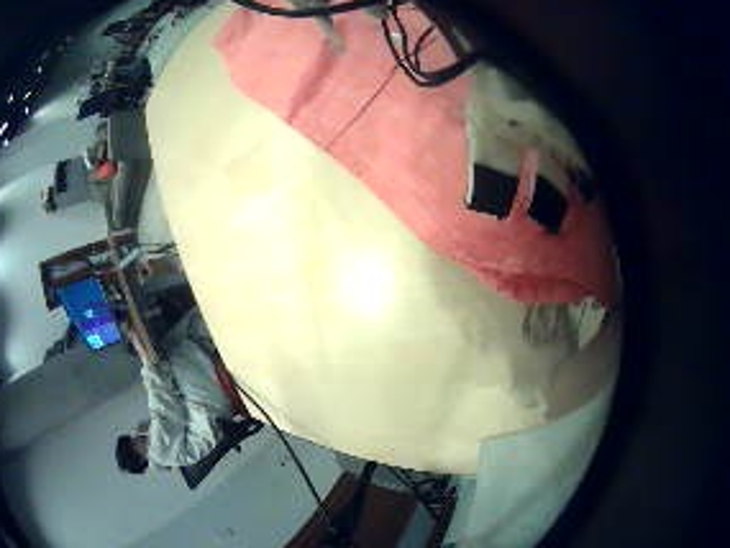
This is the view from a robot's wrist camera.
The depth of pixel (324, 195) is 13.7 centimeters.
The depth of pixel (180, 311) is 112.7 centimeters.
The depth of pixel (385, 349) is 14.8 centimeters.
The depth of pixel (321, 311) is 15.9 centimeters.
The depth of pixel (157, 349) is 49.0 centimeters.
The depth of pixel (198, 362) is 58.8 centimeters.
